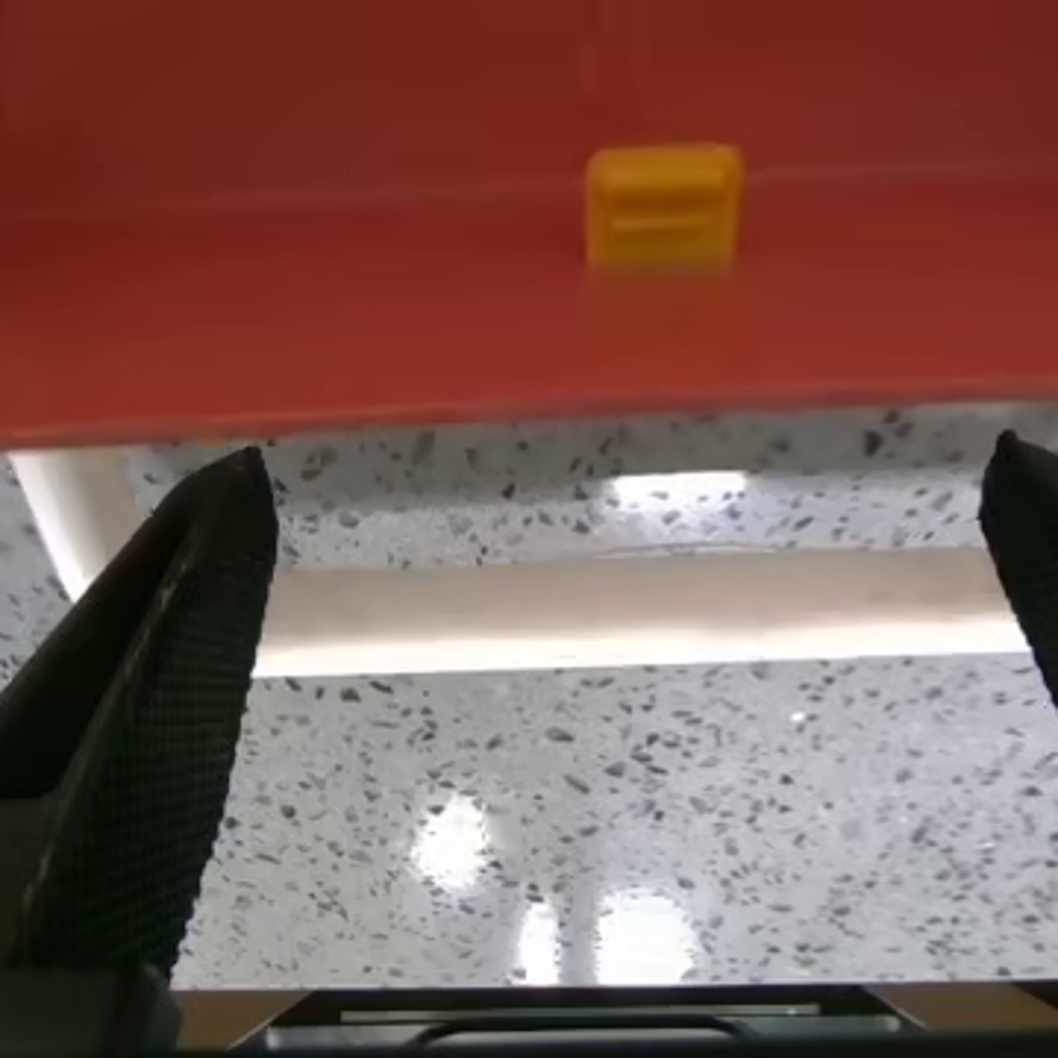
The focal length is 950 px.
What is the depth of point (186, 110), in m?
0.120
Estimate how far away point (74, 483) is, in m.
0.117
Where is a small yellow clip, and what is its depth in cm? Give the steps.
Pixel: (665, 189)
Endpoints: (586, 205), (739, 205)
Apparent size = 739 - 586 = 153 px
True size ≈ 1.5 cm
Depth = focal length × true size / apparent size = 950 × 1.5 / 153 = 9.3 cm
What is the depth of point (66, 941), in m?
0.067
